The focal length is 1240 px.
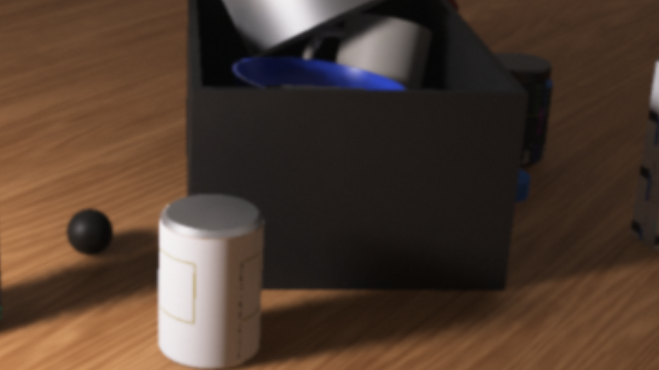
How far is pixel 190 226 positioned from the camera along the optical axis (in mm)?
853

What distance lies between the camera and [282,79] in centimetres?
117.5

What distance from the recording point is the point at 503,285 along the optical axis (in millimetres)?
1038

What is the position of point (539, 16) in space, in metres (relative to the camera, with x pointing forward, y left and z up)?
(1.932, -0.320, 0.258)

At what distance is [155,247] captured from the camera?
107.8cm

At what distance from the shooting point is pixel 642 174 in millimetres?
1139

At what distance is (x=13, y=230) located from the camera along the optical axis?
3.591 feet

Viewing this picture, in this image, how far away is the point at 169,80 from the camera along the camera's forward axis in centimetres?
153.4

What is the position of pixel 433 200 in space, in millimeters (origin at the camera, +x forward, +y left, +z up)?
(1002, -83, -12)

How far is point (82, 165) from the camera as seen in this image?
1.25 m

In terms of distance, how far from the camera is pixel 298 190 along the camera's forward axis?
38.79 inches
